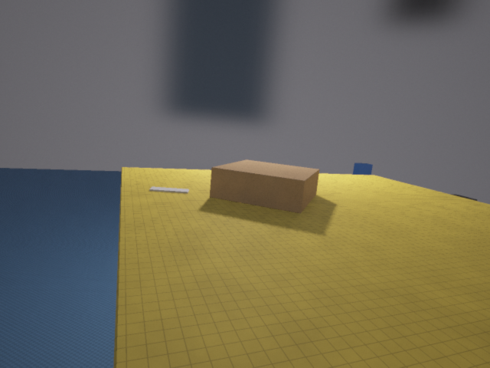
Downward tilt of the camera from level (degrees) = 11
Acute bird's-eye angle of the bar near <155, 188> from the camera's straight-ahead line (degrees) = 84
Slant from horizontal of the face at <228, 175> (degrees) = 90
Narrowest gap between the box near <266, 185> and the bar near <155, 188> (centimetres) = 5.6
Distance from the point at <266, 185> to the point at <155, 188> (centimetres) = 26.3
